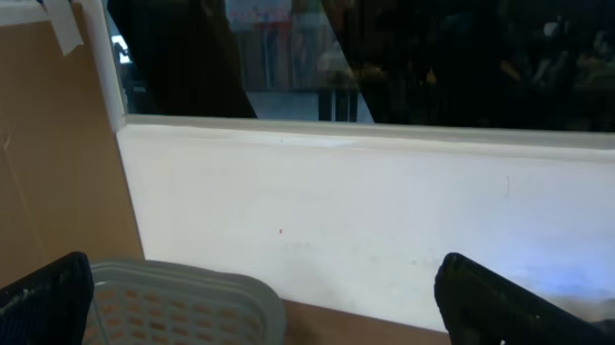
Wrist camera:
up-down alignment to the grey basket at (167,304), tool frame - 30.9 centimeters down
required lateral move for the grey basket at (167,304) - Left
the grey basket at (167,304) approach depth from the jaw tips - 24.9 centimeters
